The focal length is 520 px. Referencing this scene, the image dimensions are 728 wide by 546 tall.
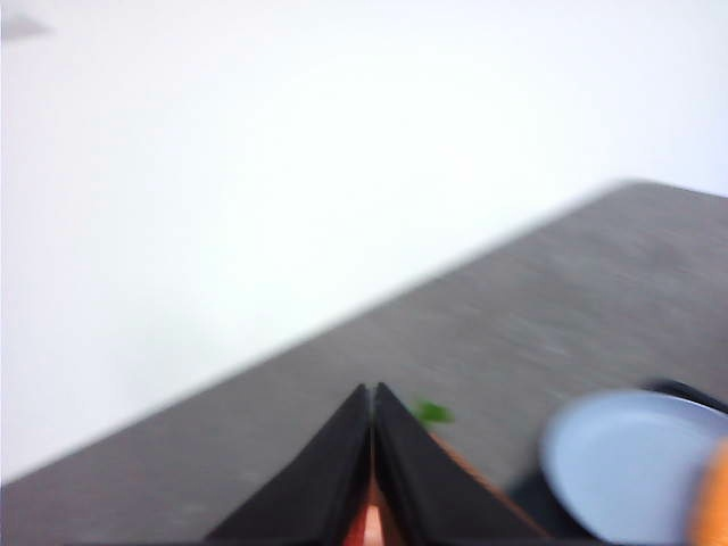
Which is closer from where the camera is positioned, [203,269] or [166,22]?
[166,22]

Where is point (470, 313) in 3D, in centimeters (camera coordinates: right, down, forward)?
(15.2, 6.2, 80.5)

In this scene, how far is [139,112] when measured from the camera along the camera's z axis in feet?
1.951

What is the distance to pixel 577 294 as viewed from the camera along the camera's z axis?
0.800 meters

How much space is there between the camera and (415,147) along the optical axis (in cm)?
82.1

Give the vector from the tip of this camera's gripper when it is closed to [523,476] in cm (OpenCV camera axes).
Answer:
(15.3, 17.7, 40.7)

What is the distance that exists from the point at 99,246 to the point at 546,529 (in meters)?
0.573

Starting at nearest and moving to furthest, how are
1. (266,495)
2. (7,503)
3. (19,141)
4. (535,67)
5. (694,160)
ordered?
(266,495) < (19,141) < (7,503) < (535,67) < (694,160)

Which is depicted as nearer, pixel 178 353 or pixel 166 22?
pixel 166 22

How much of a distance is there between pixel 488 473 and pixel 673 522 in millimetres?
168

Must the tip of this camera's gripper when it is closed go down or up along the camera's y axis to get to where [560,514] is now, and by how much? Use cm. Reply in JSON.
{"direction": "down", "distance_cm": 19.4}

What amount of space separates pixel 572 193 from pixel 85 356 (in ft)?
3.006

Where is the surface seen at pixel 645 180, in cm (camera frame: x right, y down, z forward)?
(61.3, -21.0, 116.8)

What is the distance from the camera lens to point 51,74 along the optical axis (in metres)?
0.539

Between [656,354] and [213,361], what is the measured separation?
1.969ft

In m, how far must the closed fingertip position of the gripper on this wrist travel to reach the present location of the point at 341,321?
0.731

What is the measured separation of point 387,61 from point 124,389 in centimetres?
58.3

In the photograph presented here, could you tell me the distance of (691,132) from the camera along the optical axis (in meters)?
1.209

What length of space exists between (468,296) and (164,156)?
0.498 m

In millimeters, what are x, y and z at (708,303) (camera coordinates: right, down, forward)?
(468, 41, 725)

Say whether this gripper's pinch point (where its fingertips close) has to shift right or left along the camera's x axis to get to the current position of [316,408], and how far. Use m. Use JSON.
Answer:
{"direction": "left", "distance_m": 0.074}

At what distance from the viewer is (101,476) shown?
0.636 m

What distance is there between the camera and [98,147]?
0.586 m

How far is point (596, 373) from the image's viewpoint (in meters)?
0.642

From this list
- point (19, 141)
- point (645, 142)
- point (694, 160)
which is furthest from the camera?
point (694, 160)

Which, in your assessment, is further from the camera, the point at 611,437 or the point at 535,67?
the point at 535,67

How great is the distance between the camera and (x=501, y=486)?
524mm
